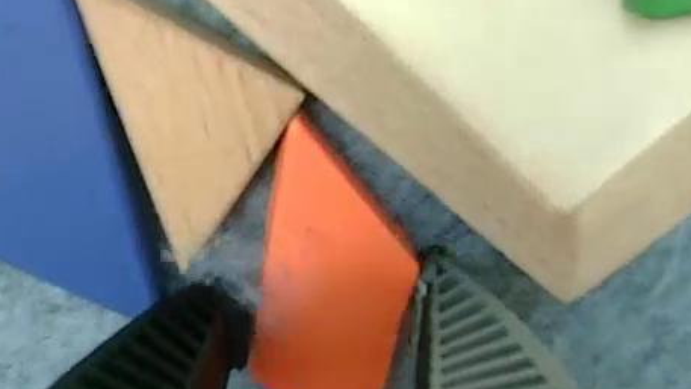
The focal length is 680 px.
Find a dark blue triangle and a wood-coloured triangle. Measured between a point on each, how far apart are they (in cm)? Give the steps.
Dark blue triangle: pixel (17, 150), depth ≈ 9.2 cm
Wood-coloured triangle: pixel (183, 112), depth ≈ 9.3 cm
Gap across the image ≈ 2.3 cm
Depth gap = 9.3 - 9.2 = 0.1 cm
Distance = sqrt(gap across the image^2 + depth gap^2) = sqrt(2.3^2 + 0.1^2) = 2.3 cm
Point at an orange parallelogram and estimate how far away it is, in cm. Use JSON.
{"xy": [325, 309], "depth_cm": 11.0}
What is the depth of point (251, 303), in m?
0.117
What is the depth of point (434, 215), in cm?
11.3
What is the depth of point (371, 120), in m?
0.094
